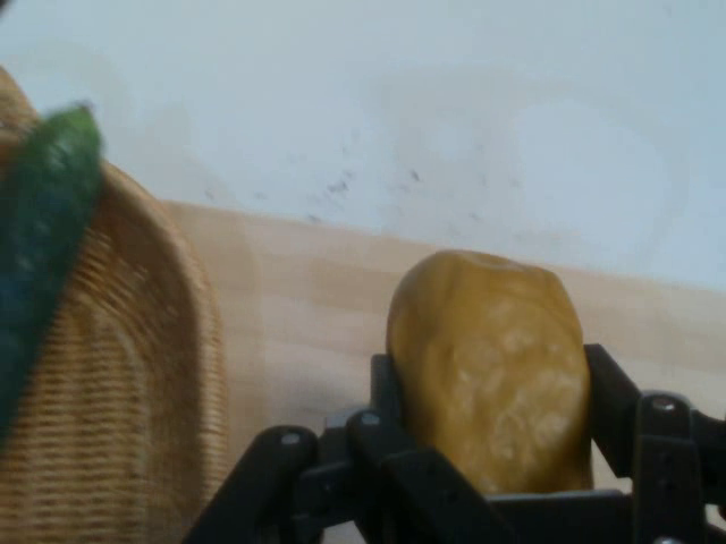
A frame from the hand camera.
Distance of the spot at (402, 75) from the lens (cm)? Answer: roughly 43.1 cm
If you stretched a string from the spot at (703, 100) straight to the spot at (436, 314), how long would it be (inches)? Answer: roughly 13.5 in
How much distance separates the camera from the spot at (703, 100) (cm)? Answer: roughly 42.9 cm
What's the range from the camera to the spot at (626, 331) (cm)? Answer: roughly 35.9 cm
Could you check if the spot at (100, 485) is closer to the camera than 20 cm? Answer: no
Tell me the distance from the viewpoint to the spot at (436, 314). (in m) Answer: roughly 0.169 m
